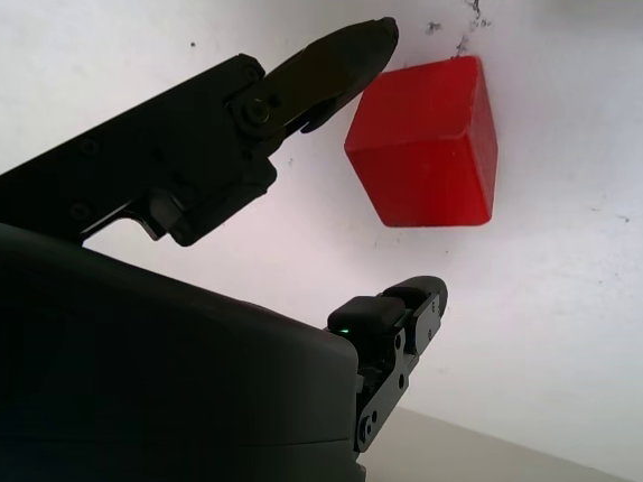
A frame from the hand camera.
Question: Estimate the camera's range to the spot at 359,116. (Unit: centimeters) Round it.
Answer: 18 centimeters or so.

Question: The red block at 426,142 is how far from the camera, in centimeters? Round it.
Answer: I'd say 16 centimeters.

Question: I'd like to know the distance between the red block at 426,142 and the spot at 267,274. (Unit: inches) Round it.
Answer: Roughly 11 inches in a straight line.

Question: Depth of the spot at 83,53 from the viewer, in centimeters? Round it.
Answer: I'd say 24 centimeters.

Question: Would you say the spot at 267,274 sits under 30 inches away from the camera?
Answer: Yes.

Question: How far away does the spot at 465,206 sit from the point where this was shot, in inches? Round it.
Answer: The spot at 465,206 sits about 7 inches away.

